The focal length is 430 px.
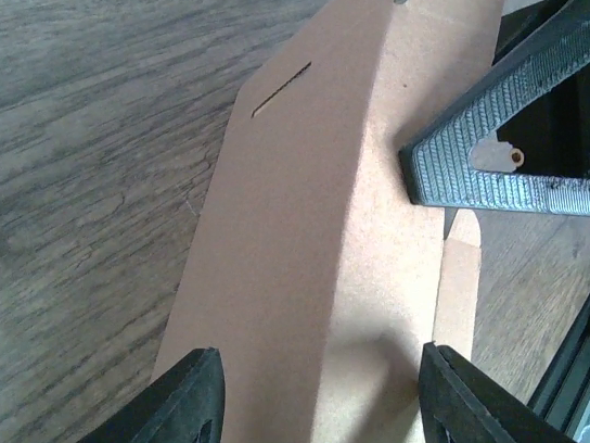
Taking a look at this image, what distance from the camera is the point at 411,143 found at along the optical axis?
9.8cm

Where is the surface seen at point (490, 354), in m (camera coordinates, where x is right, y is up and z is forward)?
(0.148, -0.100, 0.312)

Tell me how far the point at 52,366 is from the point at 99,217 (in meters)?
0.062

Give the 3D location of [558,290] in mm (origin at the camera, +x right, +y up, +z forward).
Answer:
(239, -63, 371)

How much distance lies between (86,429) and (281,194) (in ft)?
0.429

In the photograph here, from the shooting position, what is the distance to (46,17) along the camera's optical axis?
0.189 metres

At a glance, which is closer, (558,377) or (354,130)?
(354,130)

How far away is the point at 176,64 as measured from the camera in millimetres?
216

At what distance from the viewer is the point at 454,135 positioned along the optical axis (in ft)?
0.314

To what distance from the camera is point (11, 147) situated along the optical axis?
0.176 metres

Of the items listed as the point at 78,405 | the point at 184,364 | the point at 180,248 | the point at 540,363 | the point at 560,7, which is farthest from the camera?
the point at 540,363

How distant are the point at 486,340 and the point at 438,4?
271 millimetres

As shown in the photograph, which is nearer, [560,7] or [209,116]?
[560,7]

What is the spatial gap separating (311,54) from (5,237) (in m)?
0.137

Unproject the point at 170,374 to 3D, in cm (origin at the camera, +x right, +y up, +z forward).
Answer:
(-2.3, -2.8, 8.0)

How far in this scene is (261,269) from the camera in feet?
0.415

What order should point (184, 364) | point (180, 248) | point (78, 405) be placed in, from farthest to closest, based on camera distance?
point (180, 248), point (78, 405), point (184, 364)

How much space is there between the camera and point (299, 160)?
127 millimetres

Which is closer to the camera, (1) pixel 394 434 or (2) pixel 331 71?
(1) pixel 394 434

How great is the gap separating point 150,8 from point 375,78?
6.35 inches

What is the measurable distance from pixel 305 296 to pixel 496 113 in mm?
62

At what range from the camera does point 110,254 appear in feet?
0.622

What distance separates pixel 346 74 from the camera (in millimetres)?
117
